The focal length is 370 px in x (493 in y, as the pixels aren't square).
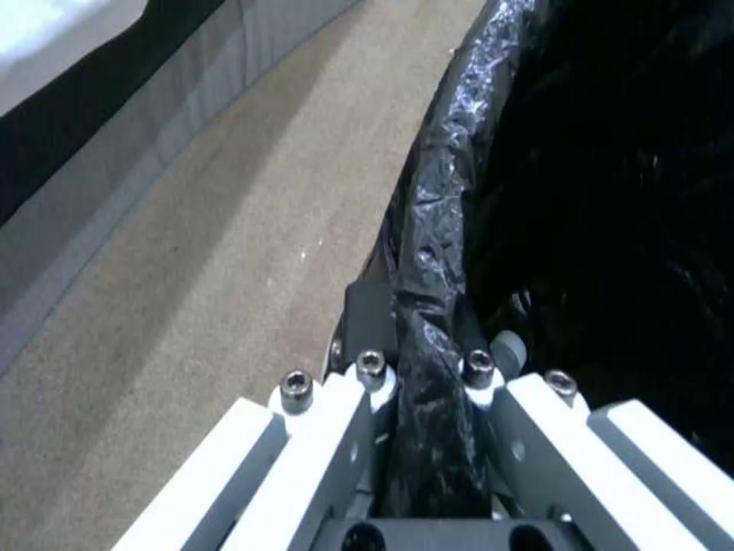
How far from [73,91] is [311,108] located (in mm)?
439

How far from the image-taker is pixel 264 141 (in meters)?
0.66

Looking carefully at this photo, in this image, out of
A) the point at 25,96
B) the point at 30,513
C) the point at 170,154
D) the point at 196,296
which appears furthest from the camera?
the point at 170,154

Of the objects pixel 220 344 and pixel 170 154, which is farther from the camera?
pixel 170 154

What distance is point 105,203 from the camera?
1.679 ft

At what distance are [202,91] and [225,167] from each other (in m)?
0.10

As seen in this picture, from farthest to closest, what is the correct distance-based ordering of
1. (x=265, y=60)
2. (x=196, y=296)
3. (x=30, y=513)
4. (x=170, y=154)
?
(x=265, y=60)
(x=170, y=154)
(x=196, y=296)
(x=30, y=513)

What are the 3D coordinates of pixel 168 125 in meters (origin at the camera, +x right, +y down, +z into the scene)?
(-0.303, -0.169, 0.569)

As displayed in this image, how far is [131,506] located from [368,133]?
1.815 ft

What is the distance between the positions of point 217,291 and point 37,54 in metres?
0.30

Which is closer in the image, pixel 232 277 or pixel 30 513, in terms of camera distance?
pixel 30 513

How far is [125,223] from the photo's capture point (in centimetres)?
54.9

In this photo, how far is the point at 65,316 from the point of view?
0.48 meters

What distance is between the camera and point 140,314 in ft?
1.62

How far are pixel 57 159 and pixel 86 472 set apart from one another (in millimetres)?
256

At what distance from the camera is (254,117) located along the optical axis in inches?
26.85

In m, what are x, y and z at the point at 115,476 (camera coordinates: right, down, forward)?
(-0.280, 0.169, 0.411)

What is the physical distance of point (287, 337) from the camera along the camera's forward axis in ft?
1.67

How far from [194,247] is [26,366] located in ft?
0.72

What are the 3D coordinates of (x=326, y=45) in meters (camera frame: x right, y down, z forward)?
(-0.088, -0.369, 0.806)

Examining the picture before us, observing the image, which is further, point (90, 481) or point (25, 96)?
point (90, 481)

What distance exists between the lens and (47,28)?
24.5cm

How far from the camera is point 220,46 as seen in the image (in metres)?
0.60
